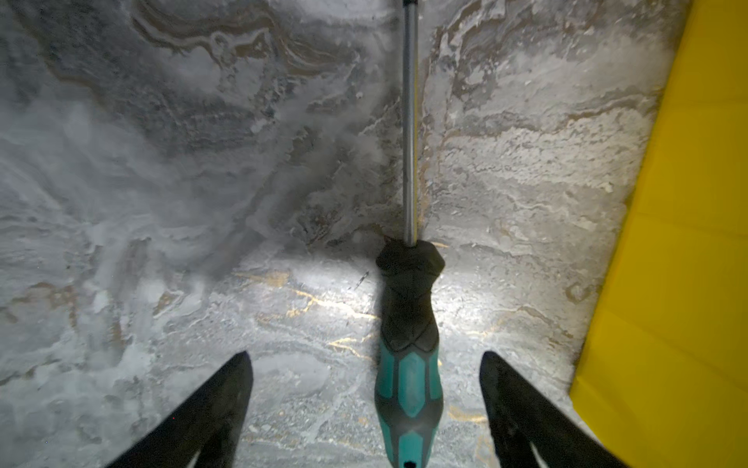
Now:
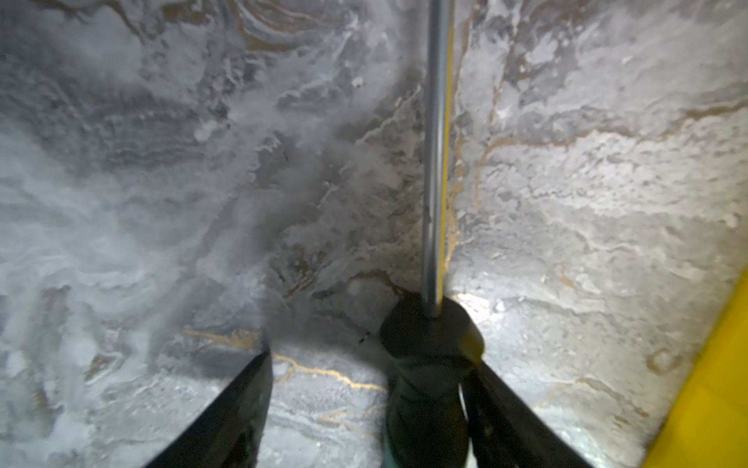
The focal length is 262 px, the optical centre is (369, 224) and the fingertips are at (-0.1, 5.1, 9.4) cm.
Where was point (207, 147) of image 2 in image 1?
[258, 136]
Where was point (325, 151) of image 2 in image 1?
[337, 140]
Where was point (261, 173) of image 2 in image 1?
[294, 154]
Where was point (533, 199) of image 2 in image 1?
[476, 172]
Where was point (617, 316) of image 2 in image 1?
[541, 257]
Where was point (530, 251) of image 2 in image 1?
[477, 209]
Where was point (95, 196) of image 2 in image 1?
[177, 171]
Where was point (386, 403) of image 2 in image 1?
[381, 329]
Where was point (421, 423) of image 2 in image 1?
[405, 318]
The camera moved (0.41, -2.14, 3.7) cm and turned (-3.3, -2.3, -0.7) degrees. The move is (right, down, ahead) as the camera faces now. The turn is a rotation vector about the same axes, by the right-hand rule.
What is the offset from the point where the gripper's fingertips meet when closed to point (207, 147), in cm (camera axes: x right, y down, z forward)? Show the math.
Same point in image 1: (258, 136)
Lens distortion: small
With the camera's turn undone = (258, 136) rotated by (3.3, 2.3, 0.7) degrees = (269, 119)
Shift in x = 269 − 207 = 62 px
Pixels from centre = 269 − 369 = -100 px
Depth = (focal length × move right − pixels from centre × move ahead) ÷ shift = (262 × 0.41 − (-100) × 3.7) ÷ 62 = (107.42 − (-370)) ÷ 62 = 477.42 ÷ 62 = 7.7 cm
Right of the camera ≈ -4.8 cm
Down from the camera ≈ -2.1 cm
From the fingertips = (right, down, depth) − fingertips = (-4.8, -2.1, 7.7) − (-0.1, 5.1, 9.4) = (-4.7, -7.2, -1.7) cm
Between the fingers? no
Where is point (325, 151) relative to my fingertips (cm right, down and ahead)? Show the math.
Same point in image 1: (337, 140)
Lens distortion: small, but non-square pixels can throw off triangulation
Estimated depth ≈ 7.7 cm
Right of the camera = (x − centre x) × depth ÷ focal length = (325 − 369) × 7.7 ÷ 262 = -1.3 cm
Down from the camera = (y − centre y) × depth ÷ focal length = (151 − 224) × 7.7 ÷ 262 = -2.1 cm
From the fingertips = (right, down, depth) − fingertips = (-1.3, -2.1, 7.7) − (-0.1, 5.1, 9.4) = (-1.2, -7.2, -1.7) cm
Between the fingers? no
